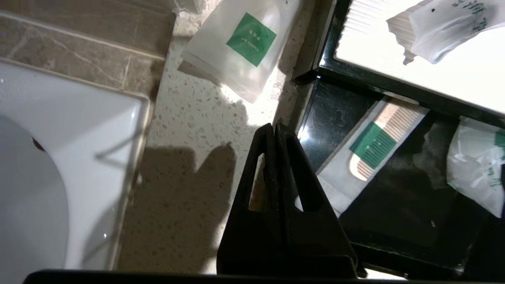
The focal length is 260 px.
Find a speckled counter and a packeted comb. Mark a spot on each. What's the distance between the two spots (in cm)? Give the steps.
Speckled counter: pixel (189, 118), depth ≈ 20.9 cm
Packeted comb: pixel (375, 146), depth ≈ 20.5 cm
Offset in the image plane ≈ 15.2 cm
Depth offset = 20.9 - 20.5 = 0.4 cm
Distance = √(offset in the image plane² + depth offset²) = √(15.2² + 0.4²) = 15.2 cm
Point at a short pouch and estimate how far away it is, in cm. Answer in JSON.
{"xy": [246, 47], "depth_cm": 18.6}
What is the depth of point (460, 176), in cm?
19.8
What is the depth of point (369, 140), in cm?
20.4
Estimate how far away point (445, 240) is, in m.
0.227
